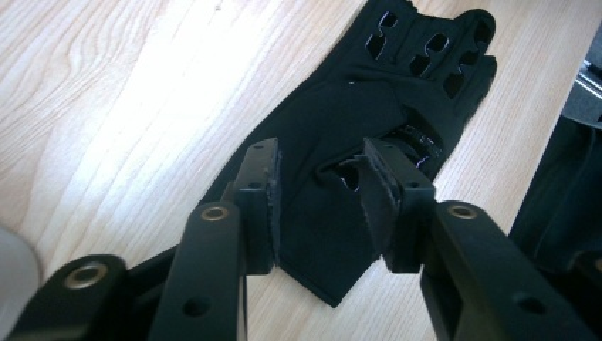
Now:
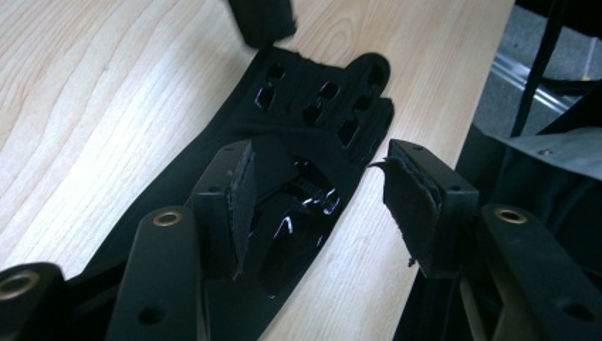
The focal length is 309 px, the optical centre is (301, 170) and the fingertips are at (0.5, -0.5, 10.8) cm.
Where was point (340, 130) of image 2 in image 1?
[445, 83]
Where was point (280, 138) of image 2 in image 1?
[389, 86]
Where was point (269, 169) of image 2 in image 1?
[378, 114]
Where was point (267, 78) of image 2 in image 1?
[378, 25]
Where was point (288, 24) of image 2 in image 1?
out of view
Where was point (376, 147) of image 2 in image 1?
[479, 103]
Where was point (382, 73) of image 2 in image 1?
[488, 30]
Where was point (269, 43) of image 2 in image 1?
out of view
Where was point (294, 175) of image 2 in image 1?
[402, 122]
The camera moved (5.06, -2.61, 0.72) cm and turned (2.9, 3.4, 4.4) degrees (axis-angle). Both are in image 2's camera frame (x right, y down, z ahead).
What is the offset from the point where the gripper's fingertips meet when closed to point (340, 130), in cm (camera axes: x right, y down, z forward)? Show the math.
Same point in image 1: (445, 83)
Lens distortion: small
Corrected for the turn = (445, 83) rotated by (-2.9, -3.4, -4.4) degrees = (415, 92)
Disparity in x = 415 - 340 = 75 px
Pixels from centre = 415 - 301 = 114 px
Depth = (focal length * move right - pixels from centre * move ahead) / disparity = (309 * 5.06 - 114 * 0.72) / 75 = (1563.54 - 82.08) / 75 = 1481.46 / 75 = 19.8 cm
Right of the camera = (x - centre x) * depth / focal length = (340 - 301) * 19.8 / 309 = 2.5 cm
Down from the camera = (y - centre y) * depth / focal length = (130 - 170) * 19.8 / 309 = -2.6 cm
From the fingertips = (right, down, depth) - fingertips = (2.5, -2.6, 19.8) - (0.5, -0.5, 10.8) = (2.0, -2.1, 9.0) cm
Between the fingers? no
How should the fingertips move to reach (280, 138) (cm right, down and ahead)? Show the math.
Same point in image 1: (389, 86)
Lens distortion: small
Corrected for the turn = (389, 86) rotated by (-2.9, -3.4, -4.4) degrees = (363, 98)
Disparity in x = 363 - 280 = 83 px
Pixels from centre = 363 - 301 = 62 px
Depth = (focal length * move right - pixels from centre * move ahead) / disparity = (309 * 5.06 - 62 * 0.72) / 83 = (1563.54 - 44.64) / 83 = 1518.9 / 83 = 18.3 cm
Right of the camera = (x - centre x) * depth / focal length = (280 - 301) * 18.3 / 309 = -1.2 cm
Down from the camera = (y - centre y) * depth / focal length = (138 - 170) * 18.3 / 309 = -1.9 cm
From the fingertips = (right, down, depth) - fingertips = (-1.2, -1.9, 18.3) - (0.5, -0.5, 10.8) = (-1.7, -1.4, 7.5) cm
Between the fingers? no
